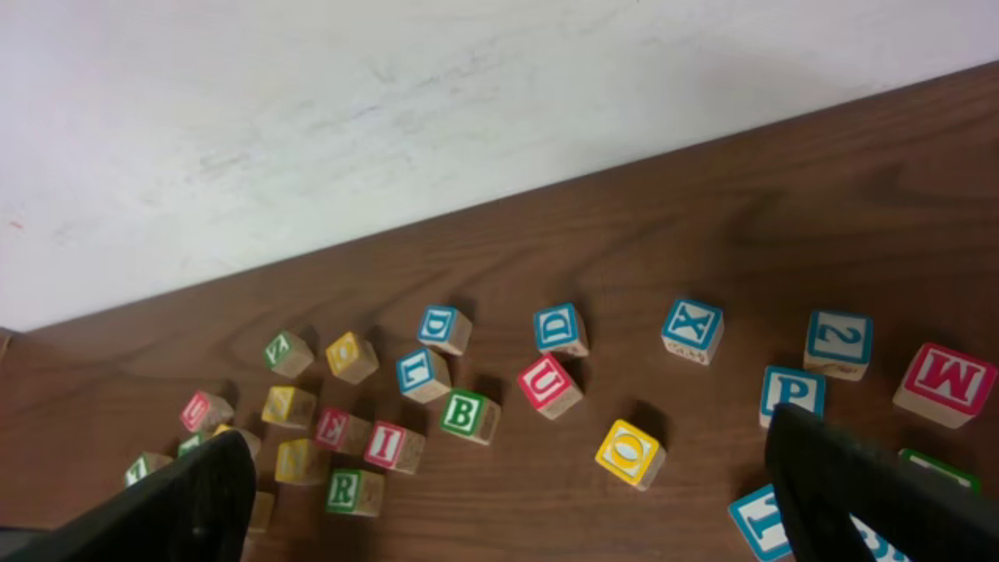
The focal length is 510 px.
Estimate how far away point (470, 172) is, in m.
0.459
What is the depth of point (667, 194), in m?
0.412
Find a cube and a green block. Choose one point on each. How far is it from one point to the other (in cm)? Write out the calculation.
Cube: pixel (550, 387), depth ≈ 34.6 cm
Green block: pixel (462, 416), depth ≈ 36.4 cm
Difference across the image ≈ 6.5 cm
Depth difference = 36.4 - 34.6 = 1.8 cm
Total distance = √(difference across the image² + depth difference²) = √(6.5² + 1.8²) = 6.7 cm
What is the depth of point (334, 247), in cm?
56.0
